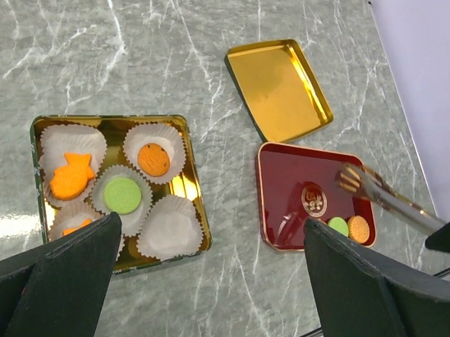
Would turning the camera left reduce the error in centring the orange swirl cookie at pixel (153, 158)? Yes
What sign is the orange swirl cookie's horizontal offset from centre if leftward counts as positive, negative or positive? Positive
